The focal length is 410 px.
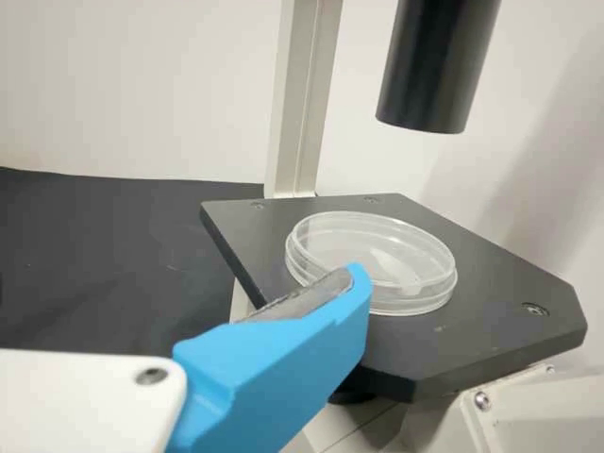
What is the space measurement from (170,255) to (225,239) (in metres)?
0.400

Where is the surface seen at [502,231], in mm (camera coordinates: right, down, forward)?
(196, 6, 406)

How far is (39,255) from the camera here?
57.7 cm

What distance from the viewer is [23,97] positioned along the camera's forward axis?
0.778 m

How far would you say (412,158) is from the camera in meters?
0.525

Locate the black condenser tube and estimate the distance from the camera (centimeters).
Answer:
[425,57], 19.2 centimeters

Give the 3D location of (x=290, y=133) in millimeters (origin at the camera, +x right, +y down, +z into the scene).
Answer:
(-13, -94, 421)

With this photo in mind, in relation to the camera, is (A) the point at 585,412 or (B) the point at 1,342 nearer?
(A) the point at 585,412

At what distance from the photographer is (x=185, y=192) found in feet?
2.775

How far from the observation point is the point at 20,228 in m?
0.635

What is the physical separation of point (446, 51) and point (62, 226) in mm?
656

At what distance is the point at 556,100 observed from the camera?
0.350 m

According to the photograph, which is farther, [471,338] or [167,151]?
[167,151]

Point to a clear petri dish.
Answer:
[373,258]

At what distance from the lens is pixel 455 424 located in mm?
177

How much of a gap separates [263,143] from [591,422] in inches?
31.11

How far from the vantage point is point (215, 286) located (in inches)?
22.35

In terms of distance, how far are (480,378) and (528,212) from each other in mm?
252

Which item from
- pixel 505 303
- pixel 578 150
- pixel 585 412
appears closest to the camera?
pixel 585 412
